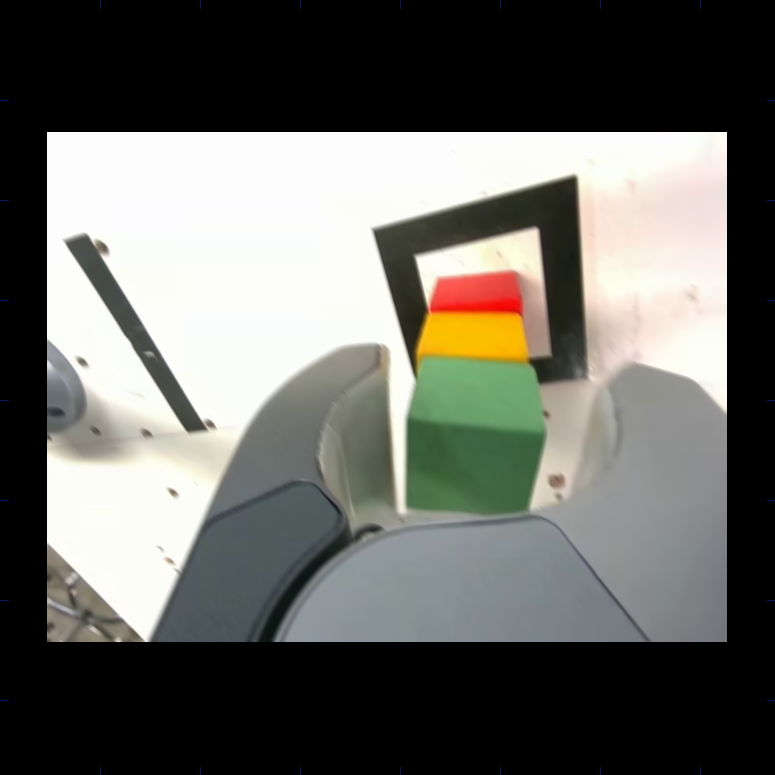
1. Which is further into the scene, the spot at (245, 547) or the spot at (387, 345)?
Depth comparison of the spot at (245, 547) and the spot at (387, 345): the farther is the spot at (387, 345).
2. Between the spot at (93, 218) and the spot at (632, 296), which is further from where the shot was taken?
In this photo, of the spot at (632, 296) and the spot at (93, 218), the more distant one is the spot at (93, 218).
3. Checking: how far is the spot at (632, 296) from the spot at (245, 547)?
The 3D distance between the spot at (632, 296) and the spot at (245, 547) comes to 213 mm.
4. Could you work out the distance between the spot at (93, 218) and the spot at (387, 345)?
The real-world distance between the spot at (93, 218) and the spot at (387, 345) is approximately 189 mm.
